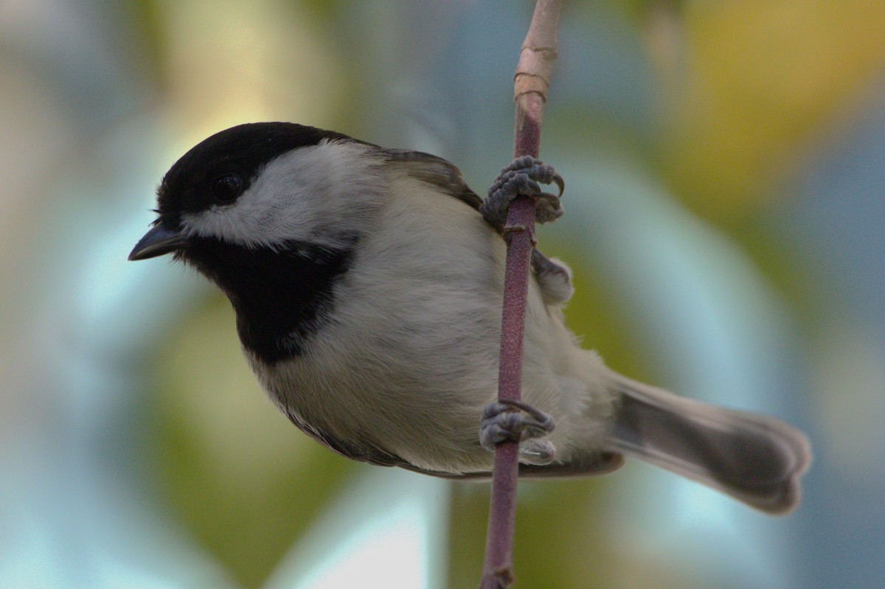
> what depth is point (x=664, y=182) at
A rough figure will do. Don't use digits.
twenty centimetres
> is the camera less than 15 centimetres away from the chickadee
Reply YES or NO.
NO
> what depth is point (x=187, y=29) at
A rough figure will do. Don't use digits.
twenty-three centimetres
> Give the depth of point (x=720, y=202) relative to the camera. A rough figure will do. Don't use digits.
twenty centimetres
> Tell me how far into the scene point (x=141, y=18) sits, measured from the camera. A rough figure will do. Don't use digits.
twenty-two centimetres
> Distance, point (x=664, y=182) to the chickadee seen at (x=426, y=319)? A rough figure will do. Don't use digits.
four centimetres
